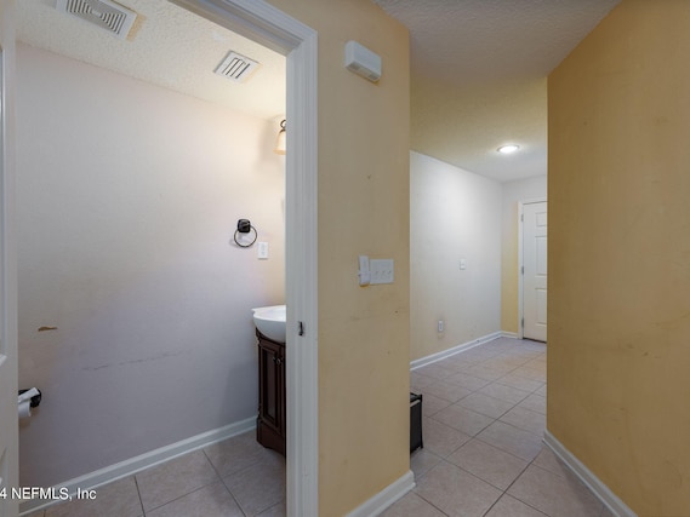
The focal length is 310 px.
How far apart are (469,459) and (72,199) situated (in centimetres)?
263

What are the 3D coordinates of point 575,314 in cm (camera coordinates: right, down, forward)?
(127, 31, 167)

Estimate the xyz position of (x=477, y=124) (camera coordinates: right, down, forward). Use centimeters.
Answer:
(114, -116, 263)

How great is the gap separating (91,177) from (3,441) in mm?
1493

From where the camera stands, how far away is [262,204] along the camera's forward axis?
229cm

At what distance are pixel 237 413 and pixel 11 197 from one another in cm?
189

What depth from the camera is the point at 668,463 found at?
1.15 m

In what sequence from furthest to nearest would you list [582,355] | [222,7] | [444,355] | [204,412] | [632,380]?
[444,355] > [204,412] > [582,355] > [632,380] > [222,7]

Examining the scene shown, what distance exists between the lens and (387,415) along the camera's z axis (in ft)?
4.86

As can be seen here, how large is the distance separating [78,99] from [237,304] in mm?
1421

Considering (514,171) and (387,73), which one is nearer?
(387,73)

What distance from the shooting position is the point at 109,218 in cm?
173

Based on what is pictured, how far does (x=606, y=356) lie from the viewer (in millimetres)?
1458

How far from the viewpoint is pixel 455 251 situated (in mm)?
3837

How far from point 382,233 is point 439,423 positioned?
5.25ft

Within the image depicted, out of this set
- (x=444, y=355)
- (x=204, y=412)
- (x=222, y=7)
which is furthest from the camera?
(x=444, y=355)

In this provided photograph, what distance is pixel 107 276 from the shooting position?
1.72 metres

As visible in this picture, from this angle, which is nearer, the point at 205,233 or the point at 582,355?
the point at 582,355

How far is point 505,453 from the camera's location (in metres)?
1.85

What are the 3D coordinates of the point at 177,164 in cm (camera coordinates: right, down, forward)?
(-104, -59, 193)

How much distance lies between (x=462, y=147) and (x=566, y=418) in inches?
99.3

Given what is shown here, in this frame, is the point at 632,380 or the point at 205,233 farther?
the point at 205,233

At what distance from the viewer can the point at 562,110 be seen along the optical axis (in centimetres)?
179
